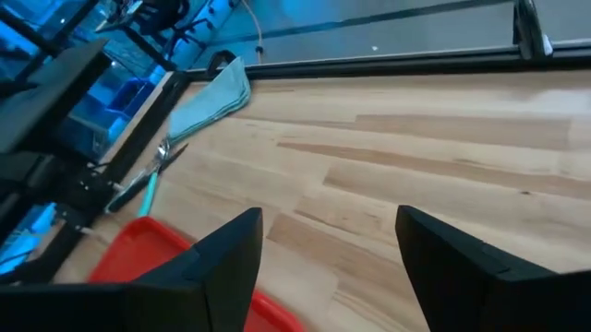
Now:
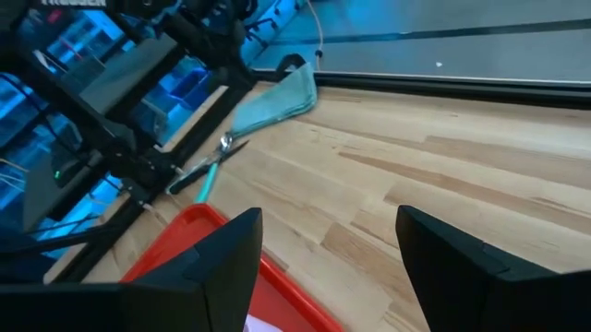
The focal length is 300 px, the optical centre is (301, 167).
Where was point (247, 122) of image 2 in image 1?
[183, 125]
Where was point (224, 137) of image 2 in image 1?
[162, 145]
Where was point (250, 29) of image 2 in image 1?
[186, 32]
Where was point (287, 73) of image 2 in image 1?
[219, 70]
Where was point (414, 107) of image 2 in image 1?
[343, 89]
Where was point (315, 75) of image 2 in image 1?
[246, 69]
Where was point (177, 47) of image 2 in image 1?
[98, 55]
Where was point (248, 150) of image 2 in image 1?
[188, 154]
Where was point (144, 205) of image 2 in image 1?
[82, 229]
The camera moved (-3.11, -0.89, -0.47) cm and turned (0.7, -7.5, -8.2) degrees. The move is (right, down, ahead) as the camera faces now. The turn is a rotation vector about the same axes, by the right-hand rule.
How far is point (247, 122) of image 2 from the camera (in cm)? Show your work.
Same point in image 1: (183, 125)
Lens distortion: small
Corrected for the turn = (183, 125) rotated by (-0.7, 7.5, 8.2) degrees = (233, 117)
Disparity in x = 233 - 247 = -14 px
Pixels from centre = 233 - 301 = -68 px
Depth = (focal length · move right - pixels from centre · move ahead) / disparity = (300 · (-3.11) - (-68) · (-0.47)) / (-14) = (-933 - 31.96) / (-14) = -964.96 / (-14) = 68.9 cm
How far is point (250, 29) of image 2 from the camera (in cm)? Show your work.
Same point in image 1: (186, 32)
Lens distortion: small
Corrected for the turn = (186, 32) rotated by (-0.7, 7.5, 8.2) degrees = (248, 29)
Disparity in x = 248 - 250 = -2 px, too small to triangulate
Estimated depth ≈ 351.9 cm
